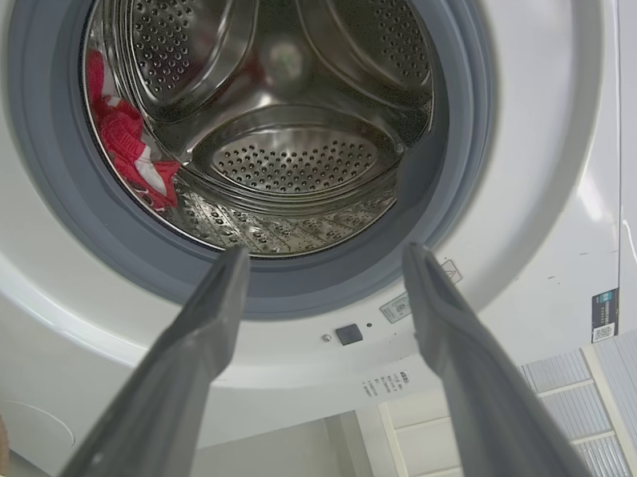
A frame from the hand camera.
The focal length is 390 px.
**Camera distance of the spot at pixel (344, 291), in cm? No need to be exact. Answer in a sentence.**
Looking through the camera, the spot at pixel (344, 291) is about 36 cm away.

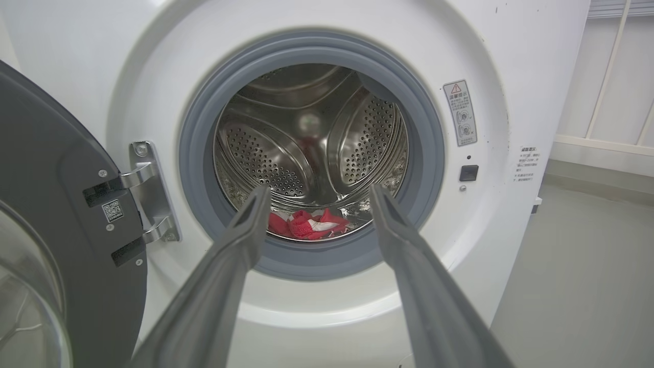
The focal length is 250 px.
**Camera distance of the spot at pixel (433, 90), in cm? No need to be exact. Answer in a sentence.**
Looking through the camera, the spot at pixel (433, 90) is about 30 cm away.

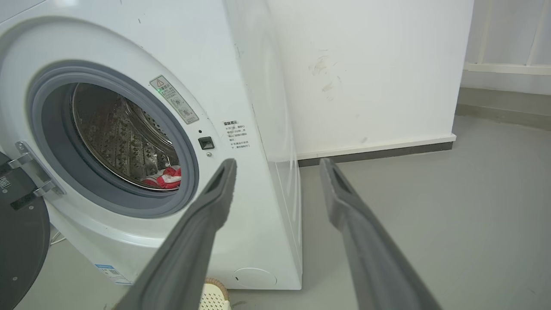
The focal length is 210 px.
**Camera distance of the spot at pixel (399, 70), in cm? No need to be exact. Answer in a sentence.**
Looking through the camera, the spot at pixel (399, 70) is about 80 cm away.

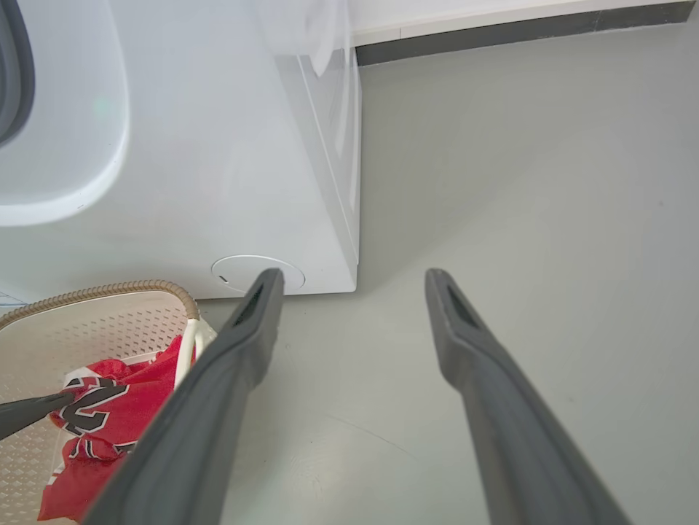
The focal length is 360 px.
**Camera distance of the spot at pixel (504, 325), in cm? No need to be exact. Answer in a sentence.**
Looking through the camera, the spot at pixel (504, 325) is about 45 cm away.

